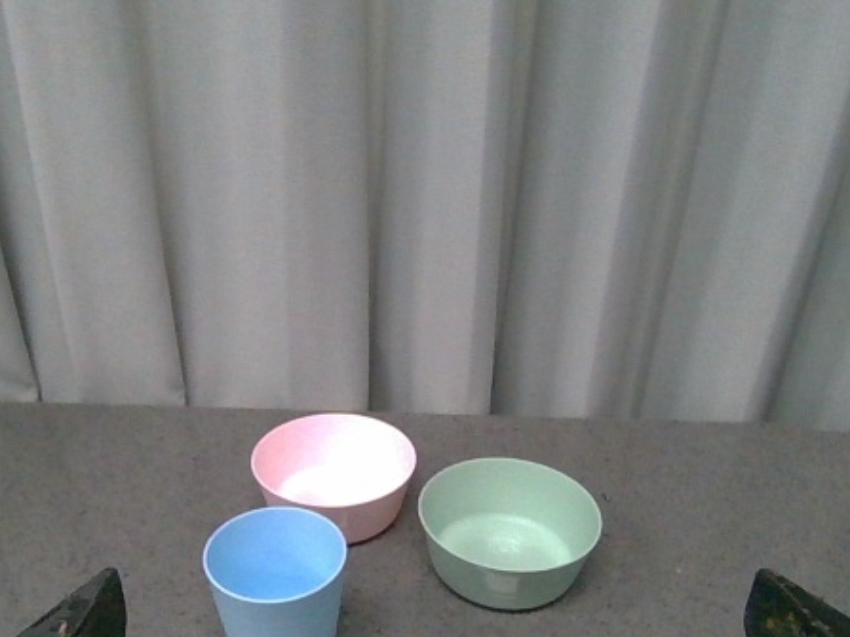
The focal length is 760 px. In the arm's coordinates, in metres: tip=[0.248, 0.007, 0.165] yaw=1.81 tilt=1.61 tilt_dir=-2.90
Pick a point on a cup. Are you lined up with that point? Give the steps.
Cup: at (274, 561)
Spot straight below the gripper: below the image
Gap right in the image ≈ -0.067 m
Gap up in the image ≈ 0.281 m
Image right, in the arm's axes = (cos(yaw), sin(yaw)) = (cos(1.81), sin(1.81)) = (-0.237, 0.972)
Image up, in the arm's axes = (-sin(yaw), cos(yaw)) = (-0.972, -0.237)
Move = gap right * image right + gap up * image up = -0.067 * (-0.237, 0.972) + 0.281 * (-0.972, -0.237) = (-0.257, -0.132) m
Goal = tip + move = (0.248, 0.007) + (-0.257, -0.132) = (-0.009, -0.125) m
Length of the move = sqrt((-0.257)^2 + (-0.132)^2) = 0.289 m
Lined up (within 0.02 m)? 0.289 >= 0.02, so no
